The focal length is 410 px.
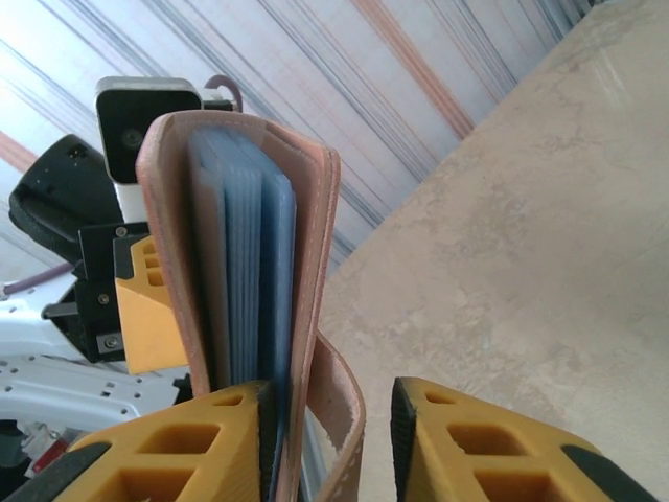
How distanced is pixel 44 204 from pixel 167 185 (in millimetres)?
210

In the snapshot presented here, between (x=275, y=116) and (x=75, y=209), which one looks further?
(x=275, y=116)

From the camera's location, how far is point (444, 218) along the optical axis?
57.1 centimetres

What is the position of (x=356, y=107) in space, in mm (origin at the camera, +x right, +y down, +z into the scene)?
(41, -232, 675)

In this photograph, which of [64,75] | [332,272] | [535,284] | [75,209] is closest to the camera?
[75,209]

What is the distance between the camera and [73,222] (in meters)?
0.24

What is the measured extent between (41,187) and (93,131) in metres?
0.45

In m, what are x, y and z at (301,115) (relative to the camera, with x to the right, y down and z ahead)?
(-0.049, -0.213, 0.661)

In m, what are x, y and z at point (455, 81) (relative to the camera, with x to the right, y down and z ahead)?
(0.208, -0.283, 0.692)

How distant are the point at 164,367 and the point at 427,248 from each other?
458mm

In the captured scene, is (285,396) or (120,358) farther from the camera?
(120,358)

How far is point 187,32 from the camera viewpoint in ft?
1.92

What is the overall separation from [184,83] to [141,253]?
0.08 m

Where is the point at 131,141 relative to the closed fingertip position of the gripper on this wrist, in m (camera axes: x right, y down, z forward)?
(-0.087, -0.080, 0.082)

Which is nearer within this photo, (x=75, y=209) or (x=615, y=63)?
(x=75, y=209)

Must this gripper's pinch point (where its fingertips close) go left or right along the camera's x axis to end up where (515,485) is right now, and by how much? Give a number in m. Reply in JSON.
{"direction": "right", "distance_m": 0.026}

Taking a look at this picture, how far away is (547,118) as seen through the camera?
54.4 centimetres

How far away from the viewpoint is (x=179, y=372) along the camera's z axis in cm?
44.1

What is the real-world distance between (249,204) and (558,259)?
0.39 metres

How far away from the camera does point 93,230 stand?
0.586 ft

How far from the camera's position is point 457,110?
2.334 feet

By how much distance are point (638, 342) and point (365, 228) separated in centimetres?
50.0

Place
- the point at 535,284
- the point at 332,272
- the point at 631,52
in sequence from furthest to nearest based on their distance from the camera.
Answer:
the point at 332,272, the point at 631,52, the point at 535,284

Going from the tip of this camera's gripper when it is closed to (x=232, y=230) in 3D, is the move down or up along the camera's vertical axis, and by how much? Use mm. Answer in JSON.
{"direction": "up", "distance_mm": 37}

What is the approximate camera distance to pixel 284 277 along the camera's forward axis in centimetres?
8.6

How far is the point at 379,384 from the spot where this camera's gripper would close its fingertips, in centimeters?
38.4

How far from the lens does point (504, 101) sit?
0.65 metres
